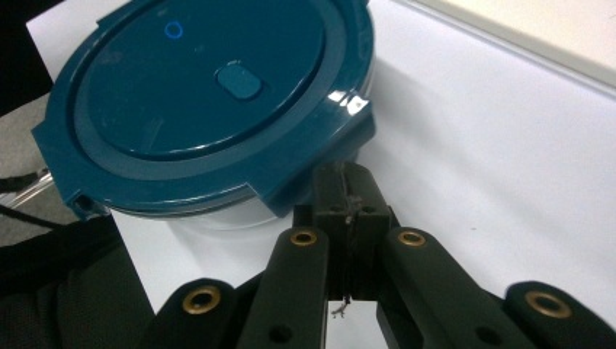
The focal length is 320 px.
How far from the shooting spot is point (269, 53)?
111 millimetres

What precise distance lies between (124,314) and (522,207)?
255mm

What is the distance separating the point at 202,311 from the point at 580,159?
183 mm

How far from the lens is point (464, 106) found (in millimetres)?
179

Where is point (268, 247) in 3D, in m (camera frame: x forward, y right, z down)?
(0.158, -0.020, 0.037)

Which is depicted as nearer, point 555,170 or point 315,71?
point 315,71

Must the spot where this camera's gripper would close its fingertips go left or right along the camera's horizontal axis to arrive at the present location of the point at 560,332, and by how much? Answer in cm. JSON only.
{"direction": "right", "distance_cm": 3.0}

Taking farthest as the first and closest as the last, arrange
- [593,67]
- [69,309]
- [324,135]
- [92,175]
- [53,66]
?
1. [53,66]
2. [69,309]
3. [593,67]
4. [92,175]
5. [324,135]

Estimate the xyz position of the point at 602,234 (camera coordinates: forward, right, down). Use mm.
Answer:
(134, 126, 26)

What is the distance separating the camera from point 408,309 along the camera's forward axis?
5.8cm

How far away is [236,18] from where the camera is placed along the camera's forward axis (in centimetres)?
14.4

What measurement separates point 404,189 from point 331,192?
0.092 m

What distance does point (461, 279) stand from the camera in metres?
0.057

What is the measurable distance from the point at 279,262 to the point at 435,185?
119 mm

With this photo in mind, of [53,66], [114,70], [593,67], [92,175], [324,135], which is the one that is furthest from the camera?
[53,66]

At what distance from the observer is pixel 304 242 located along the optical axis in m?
0.070

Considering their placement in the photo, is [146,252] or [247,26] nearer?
[247,26]

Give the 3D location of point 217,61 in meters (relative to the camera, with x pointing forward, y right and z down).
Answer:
(0.121, -0.035, -0.043)

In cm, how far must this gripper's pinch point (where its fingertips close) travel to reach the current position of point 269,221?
6.3

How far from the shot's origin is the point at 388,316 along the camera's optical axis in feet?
0.232

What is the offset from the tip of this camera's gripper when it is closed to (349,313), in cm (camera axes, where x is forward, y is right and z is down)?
(2.2, 0.9, 5.3)

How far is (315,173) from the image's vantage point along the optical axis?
8.7 centimetres

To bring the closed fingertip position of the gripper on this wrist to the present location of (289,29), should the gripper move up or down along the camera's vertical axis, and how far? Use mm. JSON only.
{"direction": "up", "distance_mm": 60}

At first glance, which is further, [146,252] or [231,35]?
[146,252]

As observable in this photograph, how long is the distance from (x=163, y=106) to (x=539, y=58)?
203 millimetres

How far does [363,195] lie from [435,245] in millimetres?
20

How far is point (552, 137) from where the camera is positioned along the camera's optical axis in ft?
0.526
